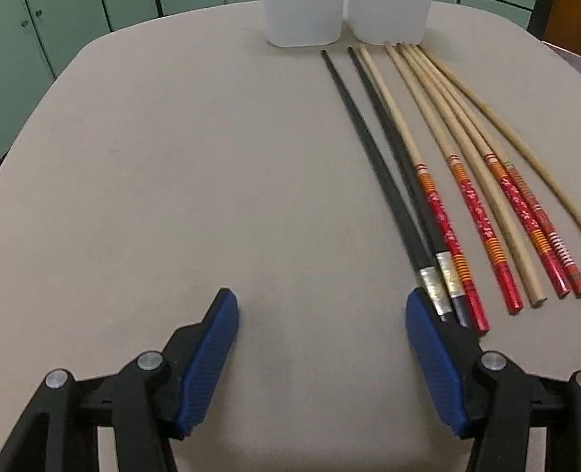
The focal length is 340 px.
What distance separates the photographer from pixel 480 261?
0.132 metres

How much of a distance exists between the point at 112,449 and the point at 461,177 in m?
0.200

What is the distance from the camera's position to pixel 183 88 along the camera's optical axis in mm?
228

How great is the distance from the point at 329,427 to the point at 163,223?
116 mm

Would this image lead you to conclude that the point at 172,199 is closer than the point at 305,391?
No

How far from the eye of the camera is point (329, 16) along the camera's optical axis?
23.1cm

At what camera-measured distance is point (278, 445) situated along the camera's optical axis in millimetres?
99

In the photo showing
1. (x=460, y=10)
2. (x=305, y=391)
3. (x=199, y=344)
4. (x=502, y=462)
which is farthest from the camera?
(x=460, y=10)

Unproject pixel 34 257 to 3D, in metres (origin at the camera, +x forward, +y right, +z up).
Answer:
(0.150, -0.144, -0.015)

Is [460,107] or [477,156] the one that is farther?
[460,107]

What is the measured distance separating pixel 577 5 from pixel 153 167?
2.504m

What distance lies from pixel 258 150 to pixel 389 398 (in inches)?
5.40

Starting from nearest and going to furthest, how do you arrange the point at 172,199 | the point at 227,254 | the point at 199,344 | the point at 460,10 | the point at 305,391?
the point at 199,344, the point at 305,391, the point at 227,254, the point at 172,199, the point at 460,10

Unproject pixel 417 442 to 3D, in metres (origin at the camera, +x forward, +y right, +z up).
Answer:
(0.094, 0.041, -0.072)

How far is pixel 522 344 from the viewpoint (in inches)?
4.25

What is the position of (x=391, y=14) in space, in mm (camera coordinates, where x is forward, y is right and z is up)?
(226, 79, 180)

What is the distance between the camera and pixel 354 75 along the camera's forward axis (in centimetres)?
22.2

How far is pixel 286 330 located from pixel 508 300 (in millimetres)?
91

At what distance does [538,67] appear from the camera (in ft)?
0.789

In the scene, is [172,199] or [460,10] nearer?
[172,199]

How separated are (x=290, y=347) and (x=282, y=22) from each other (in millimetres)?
240

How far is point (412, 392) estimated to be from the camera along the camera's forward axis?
105 millimetres

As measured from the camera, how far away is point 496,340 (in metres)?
0.111
